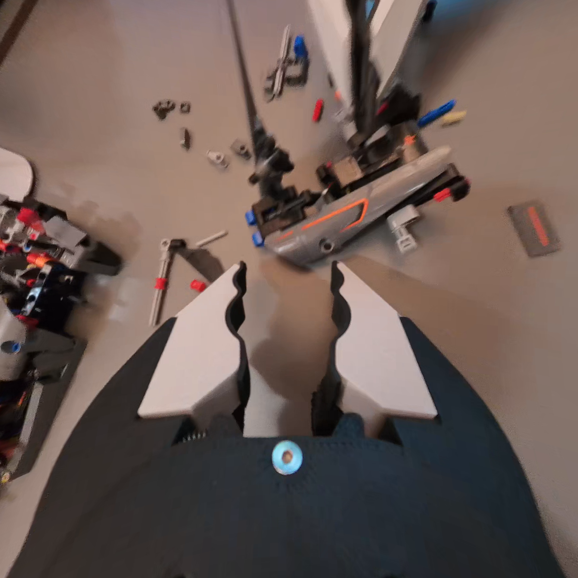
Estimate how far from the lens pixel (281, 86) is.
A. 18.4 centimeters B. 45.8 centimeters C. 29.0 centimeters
A
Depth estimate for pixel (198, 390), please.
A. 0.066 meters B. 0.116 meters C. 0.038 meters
A
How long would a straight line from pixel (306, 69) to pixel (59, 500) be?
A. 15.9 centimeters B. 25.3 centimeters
B
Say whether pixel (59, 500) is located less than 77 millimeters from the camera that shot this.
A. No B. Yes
B
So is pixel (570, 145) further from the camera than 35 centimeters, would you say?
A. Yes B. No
B
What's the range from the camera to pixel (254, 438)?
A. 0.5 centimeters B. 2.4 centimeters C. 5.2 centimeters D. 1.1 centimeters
C
